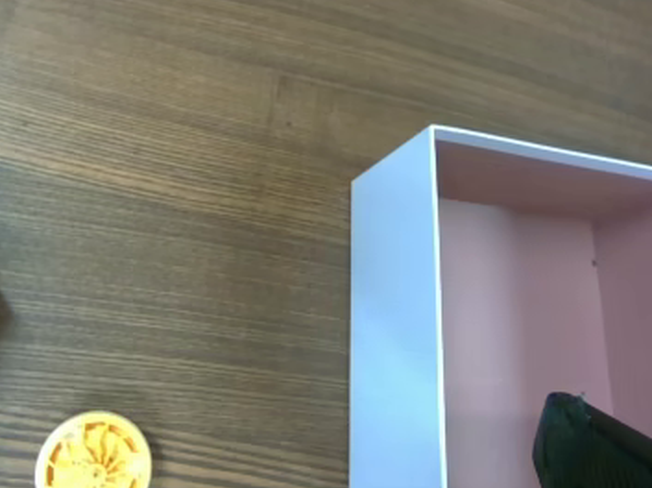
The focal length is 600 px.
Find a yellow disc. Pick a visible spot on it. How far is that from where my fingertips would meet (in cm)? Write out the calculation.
Where the fingertips would meet: at (247, 422), depth ≈ 9.5 cm
Yellow disc: at (93, 470), depth ≈ 27.0 cm
Ahead = object depth - fingertip depth = 27.0 - 9.5 = 17.5 cm
Right of the fingertips ≈ -7.2 cm
Down from the fingertips ≈ 8.4 cm
Distance = √(ahead² + right² + down²) = √(17.5² + (-7.2)² + 8.4²) = 20.7 cm
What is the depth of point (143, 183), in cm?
34.0
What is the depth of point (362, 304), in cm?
33.9
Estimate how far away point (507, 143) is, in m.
0.307
